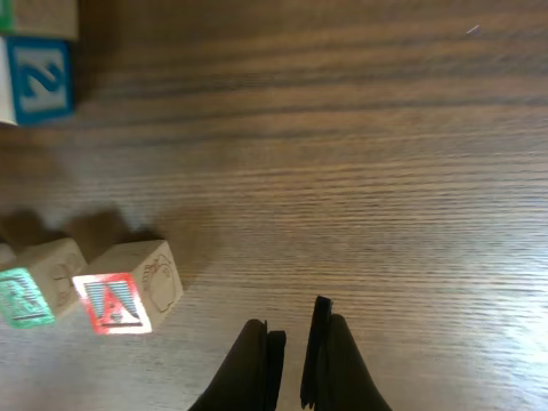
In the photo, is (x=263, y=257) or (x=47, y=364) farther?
(x=47, y=364)

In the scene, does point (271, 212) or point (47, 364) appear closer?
point (271, 212)

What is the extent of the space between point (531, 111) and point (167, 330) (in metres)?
0.187

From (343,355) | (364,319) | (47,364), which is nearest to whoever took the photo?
(343,355)

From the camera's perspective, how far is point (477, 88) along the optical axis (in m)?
0.124

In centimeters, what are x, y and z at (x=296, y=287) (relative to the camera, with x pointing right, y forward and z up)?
(1.0, 16.7, -3.7)

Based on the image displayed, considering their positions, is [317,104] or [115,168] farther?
[115,168]

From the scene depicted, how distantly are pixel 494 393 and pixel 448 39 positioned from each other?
0.493 ft

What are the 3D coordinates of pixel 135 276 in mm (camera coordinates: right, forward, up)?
(-57, 150, -29)

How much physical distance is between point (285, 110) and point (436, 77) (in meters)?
0.053

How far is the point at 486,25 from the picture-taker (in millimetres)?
117

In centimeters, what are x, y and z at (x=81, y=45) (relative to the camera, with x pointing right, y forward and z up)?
(-7.9, 14.9, 6.6)

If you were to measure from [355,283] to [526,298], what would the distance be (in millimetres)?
66

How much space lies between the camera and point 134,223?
0.175 meters

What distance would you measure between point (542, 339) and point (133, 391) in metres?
0.212

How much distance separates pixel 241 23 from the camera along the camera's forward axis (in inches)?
5.24

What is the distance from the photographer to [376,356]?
0.562 feet

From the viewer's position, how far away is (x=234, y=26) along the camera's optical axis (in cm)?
13.4

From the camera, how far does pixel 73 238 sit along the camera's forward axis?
0.612ft

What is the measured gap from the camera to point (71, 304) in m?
0.175

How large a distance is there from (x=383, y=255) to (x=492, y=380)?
0.252 ft

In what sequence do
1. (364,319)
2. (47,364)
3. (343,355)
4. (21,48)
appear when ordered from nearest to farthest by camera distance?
(343,355), (21,48), (364,319), (47,364)

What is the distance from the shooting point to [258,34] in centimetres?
13.3
